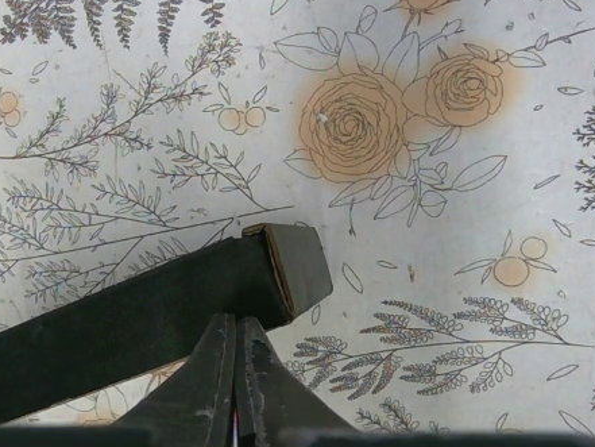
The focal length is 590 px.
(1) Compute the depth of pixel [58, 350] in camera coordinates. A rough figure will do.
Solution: It's roughly 6 in from the lens.
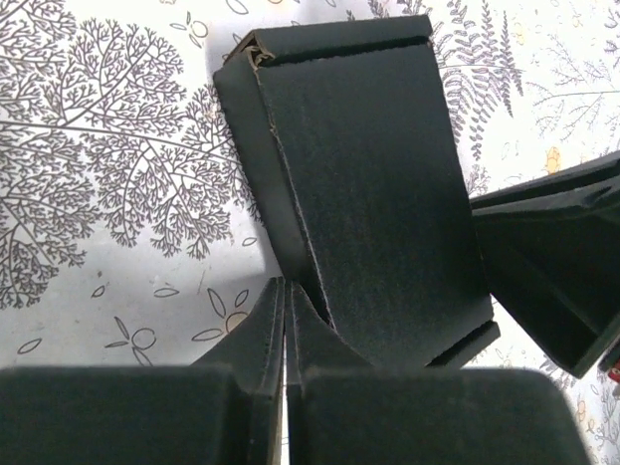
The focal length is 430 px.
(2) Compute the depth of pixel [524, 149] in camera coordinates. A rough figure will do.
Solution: It's roughly 10 in from the lens.
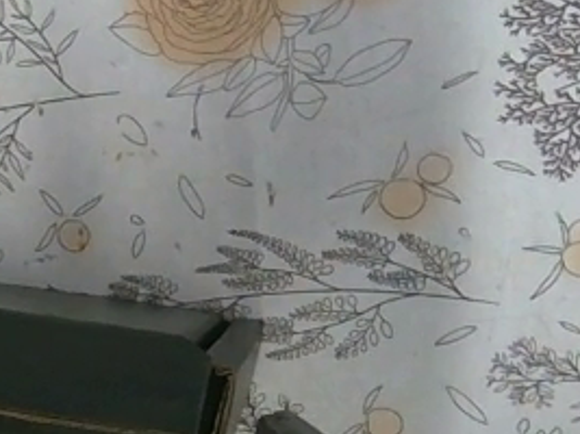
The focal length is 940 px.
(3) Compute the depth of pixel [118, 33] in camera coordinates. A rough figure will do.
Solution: It's roughly 10 in from the lens.
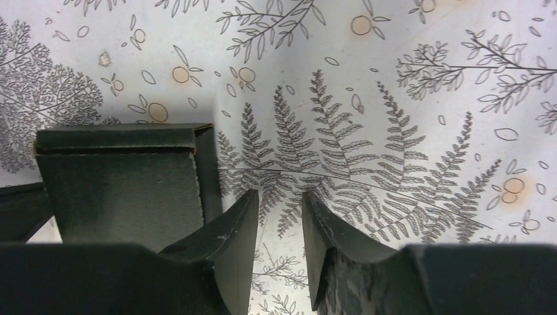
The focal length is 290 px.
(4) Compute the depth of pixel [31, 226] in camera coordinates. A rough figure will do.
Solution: It's roughly 6 in from the lens.
